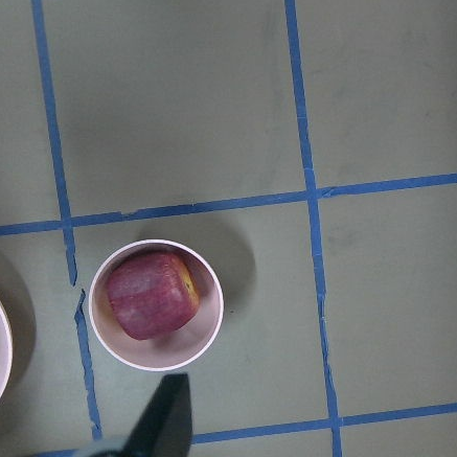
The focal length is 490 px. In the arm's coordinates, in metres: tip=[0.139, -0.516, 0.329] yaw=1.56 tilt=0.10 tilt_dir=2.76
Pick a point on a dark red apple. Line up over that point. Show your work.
Dark red apple: pixel (154, 299)
Where the gripper would land: (303, 261)
Error right in the image: about -0.133 m
Error up in the image: about -0.022 m
Image right, in the arm's axes = (cos(yaw), sin(yaw)) = (cos(1.56), sin(1.56)) = (0.011, 1.000)
Image up, in the arm's axes = (-sin(yaw), cos(yaw)) = (-1.000, 0.011)
Move = error right * image right + error up * image up = -0.133 * (0.011, 1.000) + (-0.022) * (-1.000, 0.011) = (0.021, -0.133) m
New position = tip + move = (0.139, -0.516) + (0.021, -0.133) = (0.160, -0.649) m
Length of the move = sqrt(0.021^2 + (-0.133)^2) = 0.135 m
Lined up before moving (within 0.02 m)? 0.135 >= 0.02, so no
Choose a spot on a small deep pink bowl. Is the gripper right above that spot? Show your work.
Small deep pink bowl: pixel (169, 351)
Where the gripper would land: (303, 261)
Error right in the image: about -0.129 m
Error up in the image: about -0.080 m
Image right, in the arm's axes = (cos(yaw), sin(yaw)) = (cos(1.56), sin(1.56)) = (0.011, 1.000)
Image up, in the arm's axes = (-sin(yaw), cos(yaw)) = (-1.000, 0.011)
Move = error right * image right + error up * image up = -0.129 * (0.011, 1.000) + (-0.080) * (-1.000, 0.011) = (0.079, -0.130) m
New position = tip + move = (0.139, -0.516) + (0.079, -0.130) = (0.218, -0.646) m
Length of the move = sqrt(0.079^2 + (-0.130)^2) = 0.152 m
Lined up (within 0.02 m)? 0.152 >= 0.02, so no
